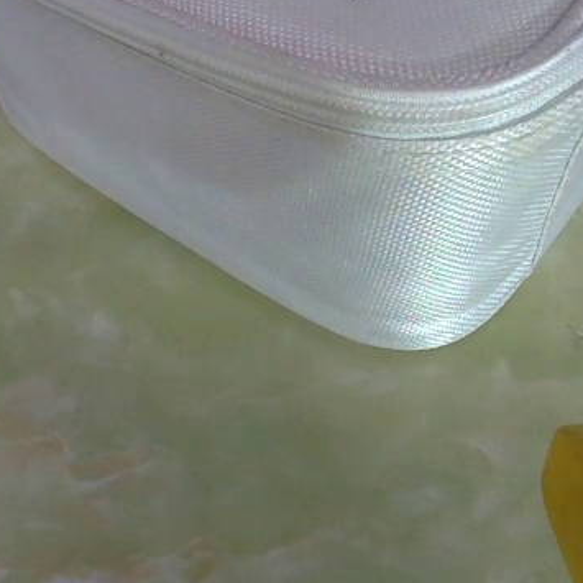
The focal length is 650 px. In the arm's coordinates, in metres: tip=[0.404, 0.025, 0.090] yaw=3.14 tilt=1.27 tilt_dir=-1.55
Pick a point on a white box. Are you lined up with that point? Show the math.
White box: pixel (355, 58)
Going straight down, the gripper lands at: (249, 564)
Gap right in the picture ~ 0.027 m
Gap up in the picture ~ 0.065 m
Picture right, in the arm's axes = (cos(yaw), sin(yaw)) = (cos(3.14), sin(3.14)) = (-1.000, 0.002)
Picture up, in the arm's axes = (-sin(yaw), cos(yaw)) = (-0.002, -1.000)
Move = gap right * picture right + gap up * picture up = 0.027 * (-1.000, 0.002) + 0.065 * (-0.002, -1.000) = (-0.027, -0.065) m
New position = tip + move = (0.404, 0.025) + (-0.027, -0.065) = (0.377, -0.040) m
Length of the move = sqrt((-0.027)**2 + (-0.065)**2) = 0.070 m
Lined up (within 0.02 m)? 0.070 >= 0.02, so no
